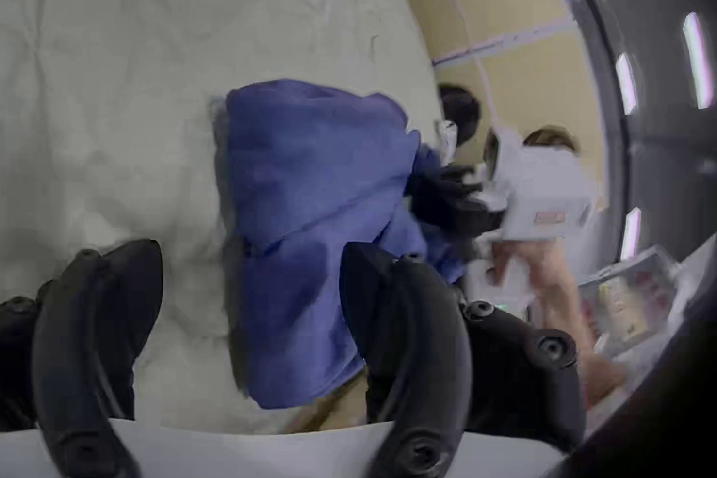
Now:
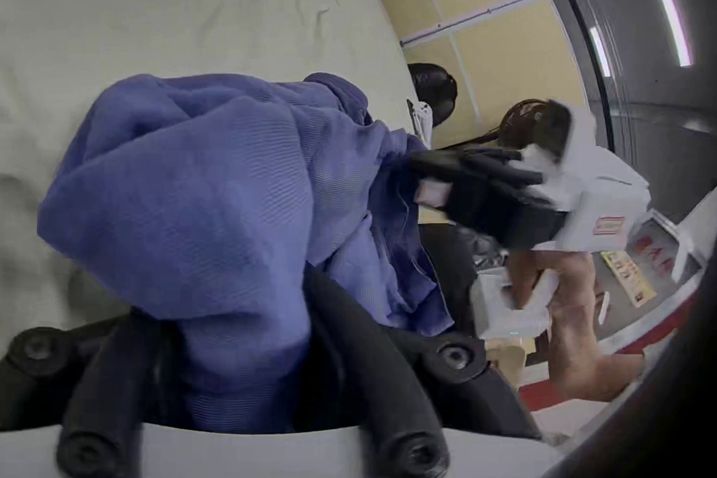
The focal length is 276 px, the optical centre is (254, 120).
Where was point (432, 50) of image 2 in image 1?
[461, 72]
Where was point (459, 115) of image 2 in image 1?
[481, 136]
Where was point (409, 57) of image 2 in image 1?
[439, 78]
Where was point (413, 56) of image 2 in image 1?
[443, 77]
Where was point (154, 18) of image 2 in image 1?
[293, 45]
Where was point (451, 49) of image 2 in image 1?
[478, 73]
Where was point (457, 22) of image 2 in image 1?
[487, 47]
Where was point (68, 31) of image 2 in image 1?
[254, 50]
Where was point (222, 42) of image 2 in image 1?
[326, 65]
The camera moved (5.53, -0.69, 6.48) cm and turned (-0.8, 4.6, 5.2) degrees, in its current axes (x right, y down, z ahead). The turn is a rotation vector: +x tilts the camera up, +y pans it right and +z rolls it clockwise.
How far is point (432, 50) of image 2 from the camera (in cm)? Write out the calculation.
In image 1: (461, 72)
Lens distortion: too large to triangulate
Estimated depth ≈ 120.0 cm
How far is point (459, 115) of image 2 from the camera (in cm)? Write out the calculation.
In image 1: (481, 136)
Lens distortion: too large to triangulate
Estimated depth ≈ 114.1 cm
